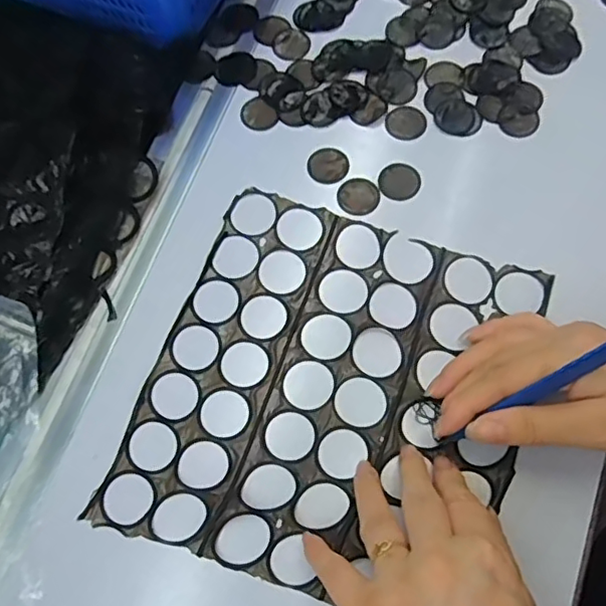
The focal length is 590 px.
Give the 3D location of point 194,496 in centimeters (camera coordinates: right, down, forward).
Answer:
(-6.3, 11.2, 32.8)

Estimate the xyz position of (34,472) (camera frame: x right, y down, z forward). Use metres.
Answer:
(-0.154, 0.098, 0.327)

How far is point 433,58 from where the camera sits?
44.9cm

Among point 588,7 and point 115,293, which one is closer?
point 115,293

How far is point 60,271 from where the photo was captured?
39.3 cm

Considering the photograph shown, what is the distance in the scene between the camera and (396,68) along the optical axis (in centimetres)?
44.6

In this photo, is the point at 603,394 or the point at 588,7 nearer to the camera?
the point at 603,394

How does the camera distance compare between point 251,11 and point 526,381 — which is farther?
point 251,11

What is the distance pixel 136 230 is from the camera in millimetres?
404

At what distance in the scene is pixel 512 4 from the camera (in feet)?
1.531

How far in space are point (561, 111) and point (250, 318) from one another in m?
0.256

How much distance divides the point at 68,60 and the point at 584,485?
17.10 inches

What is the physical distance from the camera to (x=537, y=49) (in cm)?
44.8

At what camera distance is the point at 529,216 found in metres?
0.397

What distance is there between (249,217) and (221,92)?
0.341 feet

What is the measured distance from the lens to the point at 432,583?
234 mm

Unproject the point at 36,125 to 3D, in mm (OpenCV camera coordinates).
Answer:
(-182, -118, 423)

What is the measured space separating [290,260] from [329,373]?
0.080m

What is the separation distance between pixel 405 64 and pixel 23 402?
1.117 feet

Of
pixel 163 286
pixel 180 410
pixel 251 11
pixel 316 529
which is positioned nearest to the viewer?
pixel 316 529

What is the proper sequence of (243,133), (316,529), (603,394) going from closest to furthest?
(603,394) < (316,529) < (243,133)

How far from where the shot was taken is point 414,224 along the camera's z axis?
39.6cm

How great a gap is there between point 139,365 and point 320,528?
150mm
